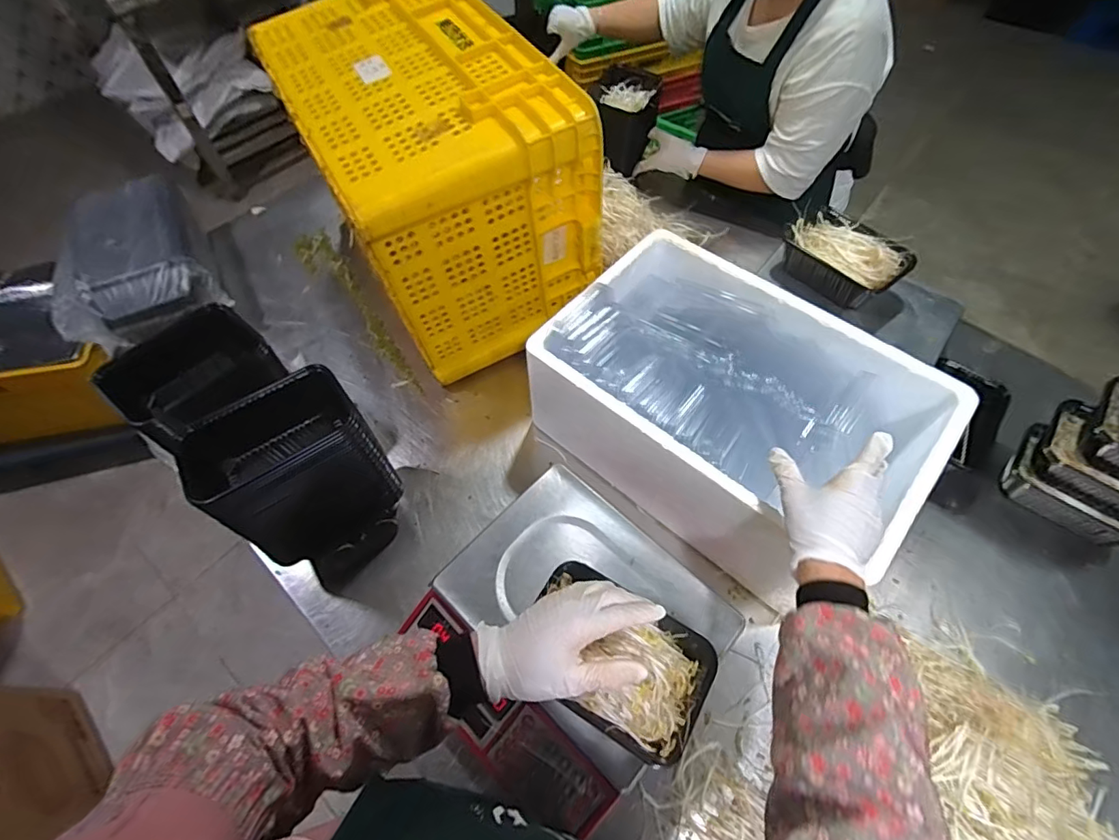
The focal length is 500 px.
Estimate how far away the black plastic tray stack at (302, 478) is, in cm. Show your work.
Edges: (189, 504), (352, 400)
Actual size ≈ 24.9 cm
Size in the image = √((352 − 189)² + (504 − 400)²) = 193 px
Depth = focal length × actual size / size in the image = 500 × 24.9 / 193 = 64.5 cm
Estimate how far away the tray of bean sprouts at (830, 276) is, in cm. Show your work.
Edges: (788, 230), (890, 287)
Actual size ≈ 18.6 cm
Size in the image = √((890 − 788)² + (287 − 230)²) = 117 px
Depth = focal length × actual size / size in the image = 500 × 18.6 / 117 = 79.5 cm
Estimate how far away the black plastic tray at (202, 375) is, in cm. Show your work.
Edges: (121, 414), (257, 330)
Actual size ≈ 21.4 cm
Size in the image = √((257 − 121)² + (414 − 330)²) = 160 px
Depth = focal length × actual size / size in the image = 500 × 21.4 / 160 = 66.9 cm
